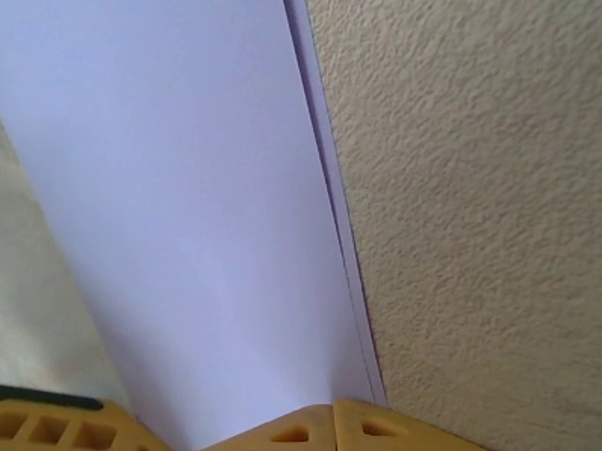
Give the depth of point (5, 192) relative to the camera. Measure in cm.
16.8 cm.
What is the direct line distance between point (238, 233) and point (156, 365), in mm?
65 mm.
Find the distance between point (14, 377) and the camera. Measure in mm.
295 mm.
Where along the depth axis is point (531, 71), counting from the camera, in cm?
4.8 cm.
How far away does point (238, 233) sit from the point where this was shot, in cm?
8.9 cm.
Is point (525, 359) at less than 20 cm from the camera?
Yes.
